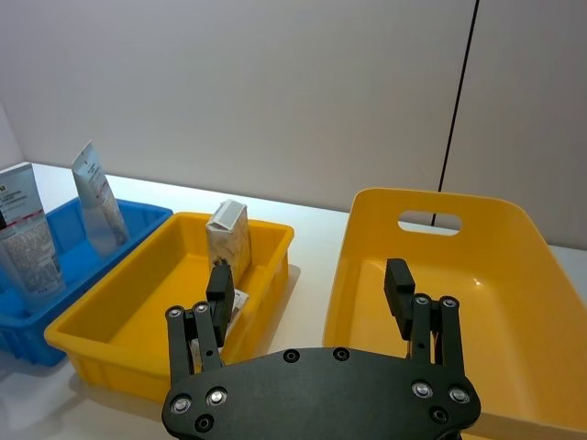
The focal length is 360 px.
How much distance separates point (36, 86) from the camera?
73.5 centimetres

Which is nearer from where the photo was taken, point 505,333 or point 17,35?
point 505,333

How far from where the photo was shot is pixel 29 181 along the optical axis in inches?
14.89

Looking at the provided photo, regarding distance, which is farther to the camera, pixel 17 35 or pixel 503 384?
pixel 17 35

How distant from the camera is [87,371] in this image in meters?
0.357

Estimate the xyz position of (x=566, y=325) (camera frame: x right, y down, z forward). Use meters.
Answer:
(0.242, 0.095, 0.318)

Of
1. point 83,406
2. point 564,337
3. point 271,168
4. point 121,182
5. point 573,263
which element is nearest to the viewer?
point 564,337

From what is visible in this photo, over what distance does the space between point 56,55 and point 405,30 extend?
637 millimetres

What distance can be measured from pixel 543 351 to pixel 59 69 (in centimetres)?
88.8

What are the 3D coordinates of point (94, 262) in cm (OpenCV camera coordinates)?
(-30.0, 6.4, 53.3)

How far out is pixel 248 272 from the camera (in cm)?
52.2

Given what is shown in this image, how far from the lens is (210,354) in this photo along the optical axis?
13.9 cm

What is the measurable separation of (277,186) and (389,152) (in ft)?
0.728

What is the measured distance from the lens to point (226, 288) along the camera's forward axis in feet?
0.542

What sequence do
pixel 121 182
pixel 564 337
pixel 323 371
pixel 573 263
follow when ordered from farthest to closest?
pixel 121 182 > pixel 573 263 > pixel 564 337 > pixel 323 371

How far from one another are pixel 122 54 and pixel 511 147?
66.4 centimetres

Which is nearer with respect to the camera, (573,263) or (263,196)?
(573,263)

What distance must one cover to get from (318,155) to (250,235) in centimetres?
20.8

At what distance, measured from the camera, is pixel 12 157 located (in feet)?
2.736

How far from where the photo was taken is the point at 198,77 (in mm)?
625

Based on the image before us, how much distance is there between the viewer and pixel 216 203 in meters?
0.696

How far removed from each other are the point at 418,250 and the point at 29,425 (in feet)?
1.557

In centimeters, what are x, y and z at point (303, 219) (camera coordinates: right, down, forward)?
(1.4, 0.0, 64.9)
